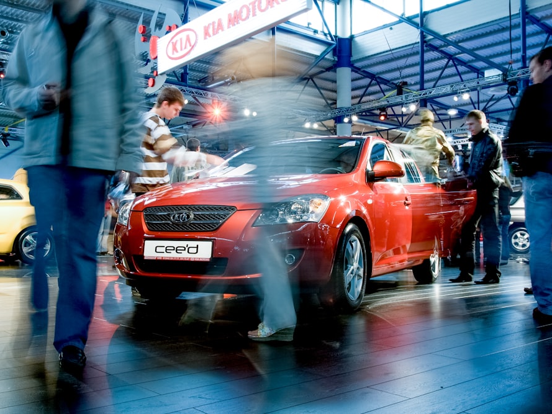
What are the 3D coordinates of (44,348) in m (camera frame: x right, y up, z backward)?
(-1.18, -0.72, -2.94)

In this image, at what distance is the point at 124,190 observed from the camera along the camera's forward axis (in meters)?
5.08

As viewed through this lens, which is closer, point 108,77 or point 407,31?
point 108,77

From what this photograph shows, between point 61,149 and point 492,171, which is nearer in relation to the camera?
point 61,149

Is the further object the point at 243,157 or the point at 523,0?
the point at 523,0

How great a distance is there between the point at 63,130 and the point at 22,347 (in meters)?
1.21

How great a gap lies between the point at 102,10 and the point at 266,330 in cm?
183

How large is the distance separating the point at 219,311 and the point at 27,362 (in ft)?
5.45

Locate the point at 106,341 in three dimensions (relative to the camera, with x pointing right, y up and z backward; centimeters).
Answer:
(-93, -74, -316)

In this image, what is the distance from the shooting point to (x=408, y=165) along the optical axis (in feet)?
18.5

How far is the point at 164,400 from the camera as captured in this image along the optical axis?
213cm

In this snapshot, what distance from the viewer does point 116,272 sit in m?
7.04

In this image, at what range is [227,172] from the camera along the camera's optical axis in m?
4.62

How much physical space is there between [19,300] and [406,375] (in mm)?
3382

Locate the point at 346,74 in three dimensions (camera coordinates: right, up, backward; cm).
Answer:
(235, 439, -1918)

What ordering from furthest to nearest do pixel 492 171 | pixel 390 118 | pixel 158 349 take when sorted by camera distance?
pixel 390 118 → pixel 492 171 → pixel 158 349

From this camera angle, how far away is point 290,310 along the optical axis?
3.16 meters

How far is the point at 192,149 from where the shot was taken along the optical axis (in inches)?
279

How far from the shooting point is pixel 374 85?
23.3 meters

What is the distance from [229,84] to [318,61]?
310 cm

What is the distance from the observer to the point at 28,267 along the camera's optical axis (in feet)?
25.6

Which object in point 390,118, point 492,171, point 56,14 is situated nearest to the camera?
point 56,14

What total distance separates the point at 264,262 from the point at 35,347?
4.14 ft
